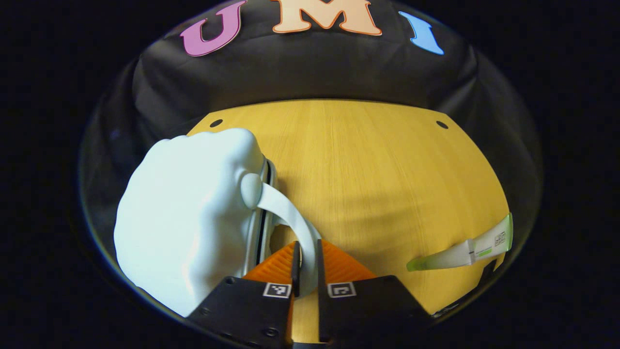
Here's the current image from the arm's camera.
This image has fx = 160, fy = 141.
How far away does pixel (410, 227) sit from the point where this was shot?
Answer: approx. 0.213 metres
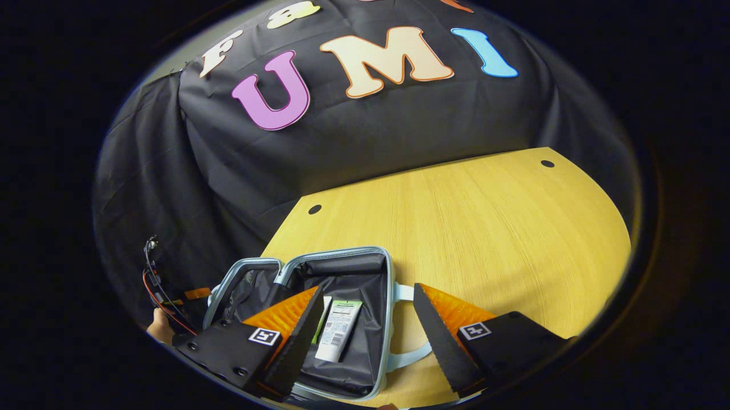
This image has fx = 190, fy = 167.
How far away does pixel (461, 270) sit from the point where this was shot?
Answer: approx. 0.291 metres
